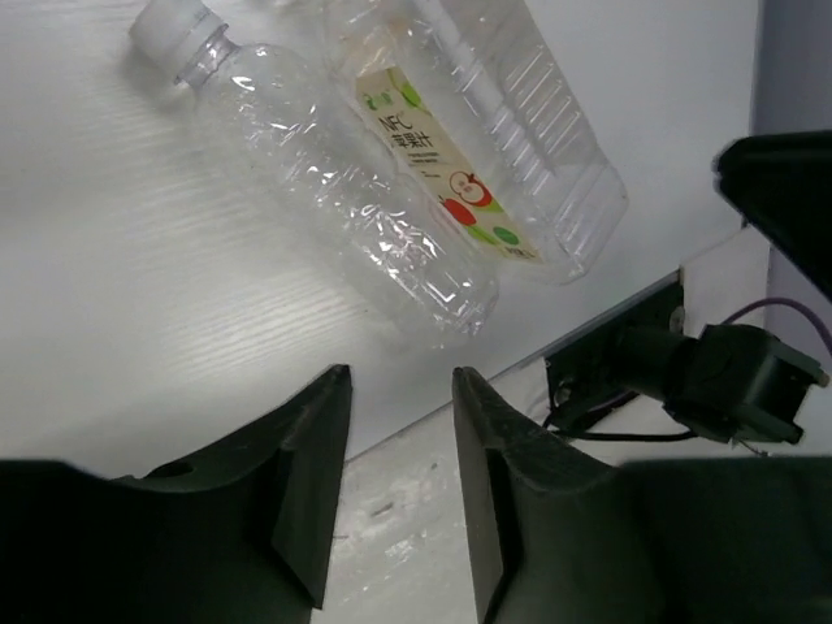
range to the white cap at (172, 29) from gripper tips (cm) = 17.0
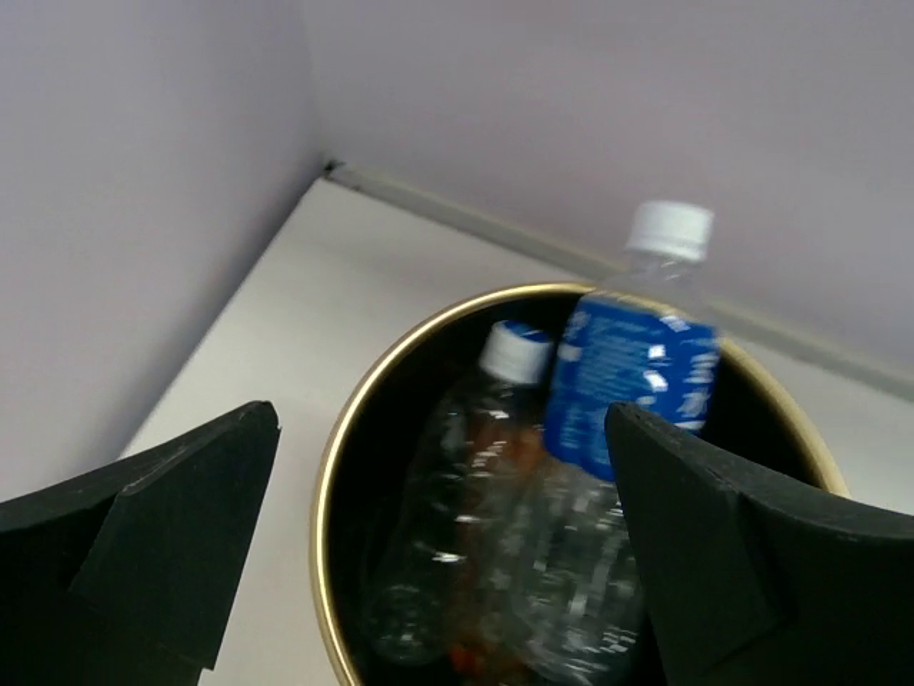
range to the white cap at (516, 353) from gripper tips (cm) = 13.9
